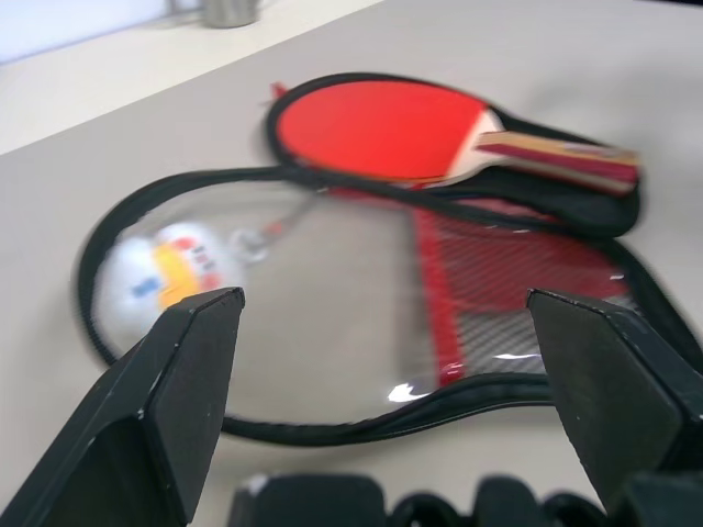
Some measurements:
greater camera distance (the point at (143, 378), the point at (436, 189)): point at (436, 189)
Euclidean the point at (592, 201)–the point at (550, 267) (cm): 6.9
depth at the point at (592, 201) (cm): 26.5
